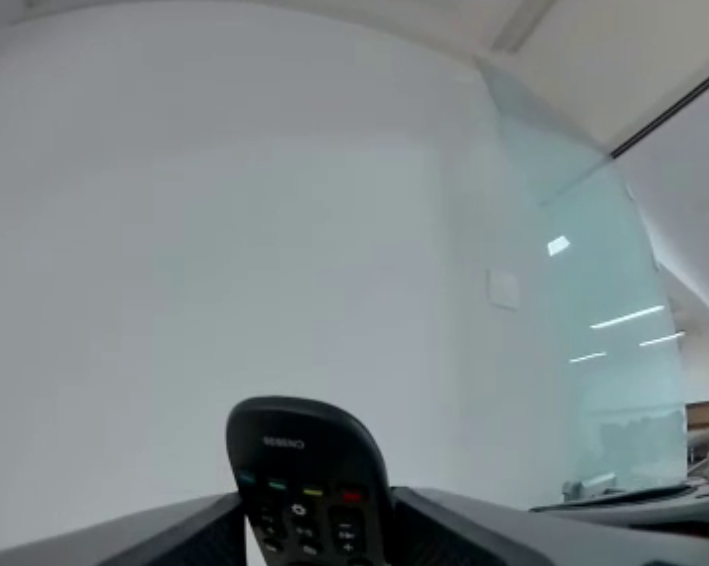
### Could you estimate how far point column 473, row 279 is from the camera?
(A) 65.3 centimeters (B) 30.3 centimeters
A

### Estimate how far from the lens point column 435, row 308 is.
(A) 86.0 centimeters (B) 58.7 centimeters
B

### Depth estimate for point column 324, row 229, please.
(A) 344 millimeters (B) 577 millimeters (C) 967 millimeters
B

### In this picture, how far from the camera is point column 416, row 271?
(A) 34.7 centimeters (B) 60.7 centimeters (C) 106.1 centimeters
B

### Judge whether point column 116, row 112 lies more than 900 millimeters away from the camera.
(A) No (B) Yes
A

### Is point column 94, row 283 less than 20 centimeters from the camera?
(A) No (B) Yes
A

